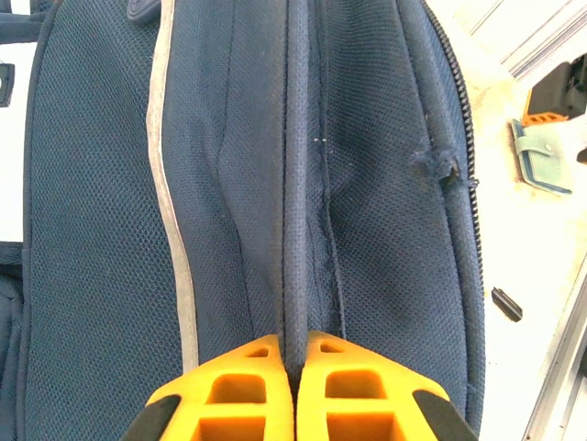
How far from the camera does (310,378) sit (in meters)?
0.068

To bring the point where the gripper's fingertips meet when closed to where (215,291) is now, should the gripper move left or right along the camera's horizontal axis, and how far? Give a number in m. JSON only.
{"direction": "left", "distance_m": 0.026}

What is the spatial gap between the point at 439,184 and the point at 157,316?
10.2cm

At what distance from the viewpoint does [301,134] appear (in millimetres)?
77

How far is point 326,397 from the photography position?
2.58 inches

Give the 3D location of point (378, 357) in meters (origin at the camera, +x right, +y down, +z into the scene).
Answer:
(0.019, 0.029, 0.076)

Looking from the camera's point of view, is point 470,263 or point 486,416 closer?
point 470,263

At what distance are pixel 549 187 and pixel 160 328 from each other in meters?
0.535

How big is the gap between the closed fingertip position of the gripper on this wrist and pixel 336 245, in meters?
0.032

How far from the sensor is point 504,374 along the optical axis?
0.345 meters

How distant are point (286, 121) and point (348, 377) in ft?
0.180

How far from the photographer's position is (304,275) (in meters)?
0.075

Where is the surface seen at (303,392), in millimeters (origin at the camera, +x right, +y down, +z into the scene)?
(2, 30, 63)

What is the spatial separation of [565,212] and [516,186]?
0.272 feet

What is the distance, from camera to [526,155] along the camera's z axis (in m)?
0.482

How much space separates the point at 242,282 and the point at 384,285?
0.043 metres

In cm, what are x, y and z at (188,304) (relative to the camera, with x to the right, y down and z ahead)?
(-3.5, 2.9, 12.4)

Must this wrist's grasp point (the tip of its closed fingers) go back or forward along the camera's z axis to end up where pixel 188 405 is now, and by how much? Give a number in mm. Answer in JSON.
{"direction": "back", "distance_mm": 32}

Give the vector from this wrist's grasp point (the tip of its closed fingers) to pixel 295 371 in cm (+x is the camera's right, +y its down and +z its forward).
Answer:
(-0.1, -0.4, -2.1)

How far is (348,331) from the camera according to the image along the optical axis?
0.101 m

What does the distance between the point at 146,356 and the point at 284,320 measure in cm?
7.6

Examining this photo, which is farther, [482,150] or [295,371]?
[482,150]

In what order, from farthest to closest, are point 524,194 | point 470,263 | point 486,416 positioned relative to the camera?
point 524,194, point 486,416, point 470,263

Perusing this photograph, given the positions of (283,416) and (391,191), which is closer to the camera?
(283,416)

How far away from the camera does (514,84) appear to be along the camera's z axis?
22.28 inches

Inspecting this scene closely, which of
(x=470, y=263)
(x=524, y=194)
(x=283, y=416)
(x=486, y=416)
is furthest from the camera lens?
(x=524, y=194)

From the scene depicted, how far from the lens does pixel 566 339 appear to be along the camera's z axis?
1.274 ft
